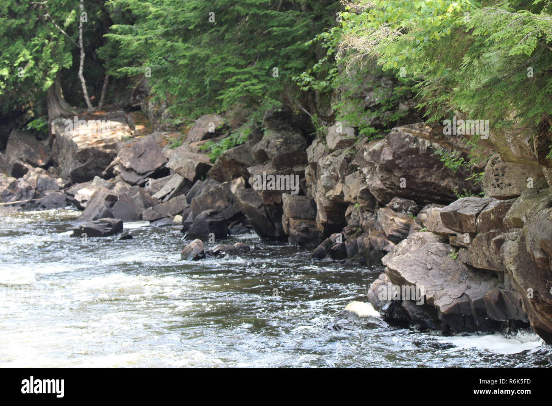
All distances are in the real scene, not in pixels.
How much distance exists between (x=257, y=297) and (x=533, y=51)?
7812 millimetres

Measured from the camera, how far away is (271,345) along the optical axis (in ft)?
30.3

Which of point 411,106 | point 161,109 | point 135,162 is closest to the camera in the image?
point 411,106

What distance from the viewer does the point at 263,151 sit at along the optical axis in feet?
66.2

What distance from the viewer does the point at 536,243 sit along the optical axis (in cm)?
749

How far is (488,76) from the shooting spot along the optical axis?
630cm

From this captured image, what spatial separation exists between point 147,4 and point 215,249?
11.4 metres

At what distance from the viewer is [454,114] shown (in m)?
12.9

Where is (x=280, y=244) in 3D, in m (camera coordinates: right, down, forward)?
(0.16, 1.34, 19.23)

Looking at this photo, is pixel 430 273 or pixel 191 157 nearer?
pixel 430 273

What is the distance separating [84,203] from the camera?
99.7 ft

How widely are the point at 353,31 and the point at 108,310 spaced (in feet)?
23.3

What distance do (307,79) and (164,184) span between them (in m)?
13.0

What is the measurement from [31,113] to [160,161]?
667 inches

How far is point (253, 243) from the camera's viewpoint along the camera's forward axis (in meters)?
19.5

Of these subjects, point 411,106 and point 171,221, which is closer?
point 411,106

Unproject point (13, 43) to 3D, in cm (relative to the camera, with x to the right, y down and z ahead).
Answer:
(-1592, -965, 3600)

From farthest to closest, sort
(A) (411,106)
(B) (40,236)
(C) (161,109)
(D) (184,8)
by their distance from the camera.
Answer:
1. (C) (161,109)
2. (B) (40,236)
3. (D) (184,8)
4. (A) (411,106)

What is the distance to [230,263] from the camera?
53.9 ft

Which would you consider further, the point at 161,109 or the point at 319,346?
the point at 161,109

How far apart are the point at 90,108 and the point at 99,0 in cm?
698

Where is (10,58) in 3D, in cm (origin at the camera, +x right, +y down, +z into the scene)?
(-1603, -871, 3584)

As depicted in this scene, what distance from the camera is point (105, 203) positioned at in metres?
26.8
